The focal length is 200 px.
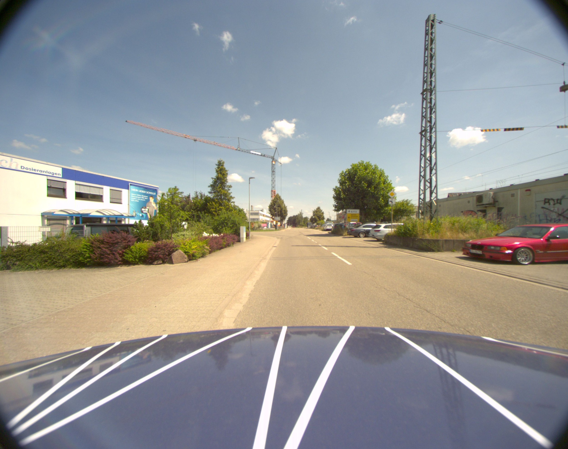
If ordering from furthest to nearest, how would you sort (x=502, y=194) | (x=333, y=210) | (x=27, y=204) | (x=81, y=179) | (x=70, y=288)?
1. (x=333, y=210)
2. (x=81, y=179)
3. (x=27, y=204)
4. (x=502, y=194)
5. (x=70, y=288)

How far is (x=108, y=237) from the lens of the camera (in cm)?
775

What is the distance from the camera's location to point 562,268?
6.51 meters

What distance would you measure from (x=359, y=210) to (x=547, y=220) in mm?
13897

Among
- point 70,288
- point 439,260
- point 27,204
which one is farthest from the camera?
point 27,204

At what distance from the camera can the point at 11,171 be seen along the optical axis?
12979 millimetres

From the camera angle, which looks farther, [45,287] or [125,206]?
[125,206]

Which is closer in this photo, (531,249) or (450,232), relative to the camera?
(531,249)

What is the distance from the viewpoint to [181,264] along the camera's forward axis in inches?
343

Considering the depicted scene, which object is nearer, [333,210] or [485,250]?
[485,250]

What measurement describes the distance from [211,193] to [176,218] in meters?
10.5

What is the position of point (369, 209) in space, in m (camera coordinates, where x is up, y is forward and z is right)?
(2.10, 23.65, 9.99)

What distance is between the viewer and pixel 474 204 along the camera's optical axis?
564 inches

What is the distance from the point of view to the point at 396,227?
12.6m

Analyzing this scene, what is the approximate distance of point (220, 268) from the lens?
7618mm

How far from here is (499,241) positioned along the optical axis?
735cm

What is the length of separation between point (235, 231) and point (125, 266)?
401 inches

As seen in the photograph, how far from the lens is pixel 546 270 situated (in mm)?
6285

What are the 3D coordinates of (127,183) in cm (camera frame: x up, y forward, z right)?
(427, 1986, -1572)

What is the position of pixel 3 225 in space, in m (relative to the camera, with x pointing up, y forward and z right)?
(0.10, 12.67, -17.89)

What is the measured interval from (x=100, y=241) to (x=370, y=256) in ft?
38.7

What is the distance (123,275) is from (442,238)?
13.4m

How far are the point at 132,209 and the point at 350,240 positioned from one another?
22.0 meters
